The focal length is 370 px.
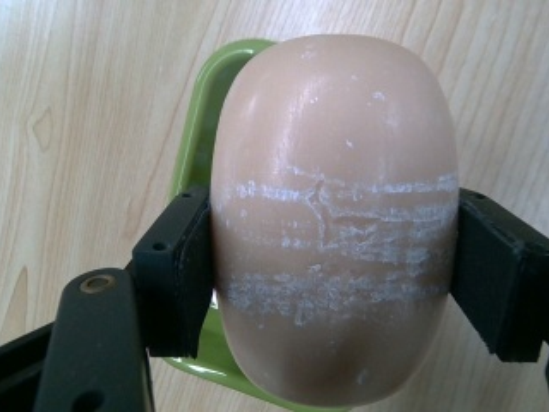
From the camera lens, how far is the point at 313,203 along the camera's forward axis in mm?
69

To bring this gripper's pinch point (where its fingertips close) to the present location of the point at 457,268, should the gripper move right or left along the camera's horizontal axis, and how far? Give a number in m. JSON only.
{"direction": "right", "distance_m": 0.027}

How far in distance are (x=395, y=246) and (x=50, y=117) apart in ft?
0.609

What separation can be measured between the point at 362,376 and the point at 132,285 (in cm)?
5.0

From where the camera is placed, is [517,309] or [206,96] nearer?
[517,309]

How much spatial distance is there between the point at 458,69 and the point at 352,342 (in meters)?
0.126

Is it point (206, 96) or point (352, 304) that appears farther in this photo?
point (206, 96)

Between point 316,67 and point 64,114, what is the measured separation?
16.0cm

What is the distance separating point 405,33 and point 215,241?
12.4 cm

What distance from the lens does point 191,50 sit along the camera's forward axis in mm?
169

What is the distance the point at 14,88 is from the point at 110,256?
0.317 feet

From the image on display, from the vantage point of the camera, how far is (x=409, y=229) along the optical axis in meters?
0.071

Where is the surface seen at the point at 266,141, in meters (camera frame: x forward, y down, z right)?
(0.072, -0.012, -0.001)

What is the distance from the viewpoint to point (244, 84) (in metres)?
0.079

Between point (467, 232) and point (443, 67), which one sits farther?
point (443, 67)

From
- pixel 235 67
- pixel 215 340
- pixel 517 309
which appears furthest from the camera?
pixel 215 340

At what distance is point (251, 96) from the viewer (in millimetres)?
76

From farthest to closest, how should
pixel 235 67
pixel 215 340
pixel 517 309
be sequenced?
1. pixel 215 340
2. pixel 235 67
3. pixel 517 309

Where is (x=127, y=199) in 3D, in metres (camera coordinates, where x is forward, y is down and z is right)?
(0.185, -0.003, -0.071)

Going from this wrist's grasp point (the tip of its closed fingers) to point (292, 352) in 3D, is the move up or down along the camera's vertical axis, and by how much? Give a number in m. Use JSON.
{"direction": "down", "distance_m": 0.028}

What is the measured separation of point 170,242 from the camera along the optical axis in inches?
2.76

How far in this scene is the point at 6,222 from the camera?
0.664 ft

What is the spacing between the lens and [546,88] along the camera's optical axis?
5.59 inches

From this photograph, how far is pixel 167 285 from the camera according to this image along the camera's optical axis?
69 millimetres

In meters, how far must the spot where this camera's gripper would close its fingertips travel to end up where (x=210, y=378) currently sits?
0.089

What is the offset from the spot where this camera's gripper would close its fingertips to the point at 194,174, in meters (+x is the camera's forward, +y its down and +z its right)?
(0.033, -0.014, -0.045)

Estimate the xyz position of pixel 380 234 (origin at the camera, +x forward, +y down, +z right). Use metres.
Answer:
(0.070, 0.005, 0.020)
